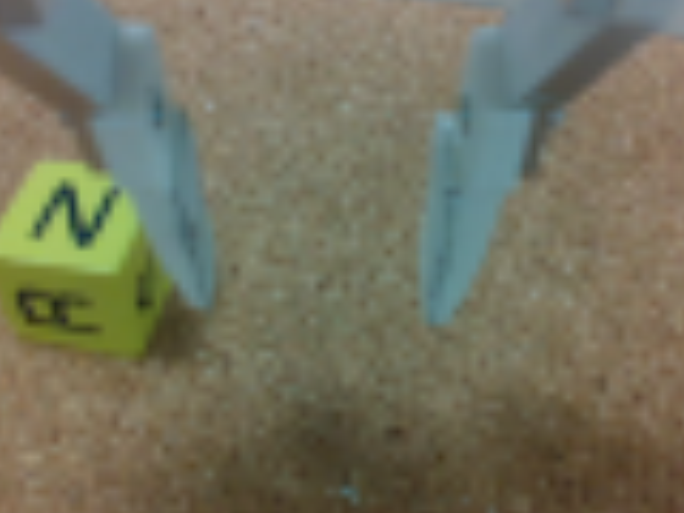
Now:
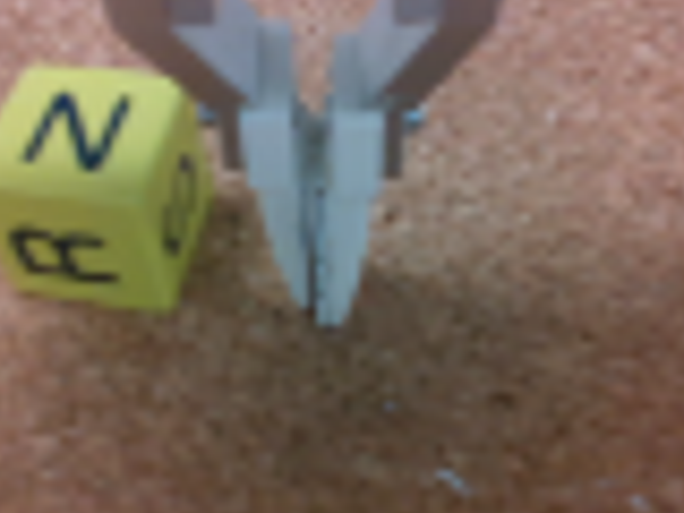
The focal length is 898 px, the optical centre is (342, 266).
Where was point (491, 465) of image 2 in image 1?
[381, 484]
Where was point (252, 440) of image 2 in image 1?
[196, 459]
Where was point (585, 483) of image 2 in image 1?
[453, 499]
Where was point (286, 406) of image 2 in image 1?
[225, 433]
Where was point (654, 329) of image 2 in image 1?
[522, 380]
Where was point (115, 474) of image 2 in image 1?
[87, 482]
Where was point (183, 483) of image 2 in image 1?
[140, 490]
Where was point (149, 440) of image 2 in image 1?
[116, 457]
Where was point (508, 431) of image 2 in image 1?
[398, 458]
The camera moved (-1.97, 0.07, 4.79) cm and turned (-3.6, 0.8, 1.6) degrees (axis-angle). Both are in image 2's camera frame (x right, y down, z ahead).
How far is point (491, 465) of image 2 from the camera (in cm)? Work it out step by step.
Match in image 1: (381, 484)
Lens distortion: small
With the camera's turn undone = (381, 484) rotated by (3.6, -0.8, -1.6) degrees = (373, 424)
Shift in x = 373 - 491 = -118 px
Pixels from centre = 373 - 342 = 31 px
Depth = (focal length * move right - pixels from centre * move ahead) / shift = (898 * (-1.97) - 31 * 4.79) / (-118) = (-1769.06 - 148.49) / (-118) = -1917.55 / (-118) = 16.3 cm
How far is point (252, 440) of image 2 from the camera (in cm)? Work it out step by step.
Match in image 1: (196, 459)
Lens distortion: small
With the camera's turn undone = (196, 459) rotated by (3.6, -0.8, -1.6) degrees = (189, 405)
Shift in x = 189 - 252 = -63 px
Pixels from centre = 189 - 342 = -153 px
Depth = (focal length * move right - pixels from centre * move ahead) / shift = (898 * (-1.97) - (-153) * 4.79) / (-63) = (-1769.06 - (-732.87)) / (-63) = -1036.19 / (-63) = 16.4 cm
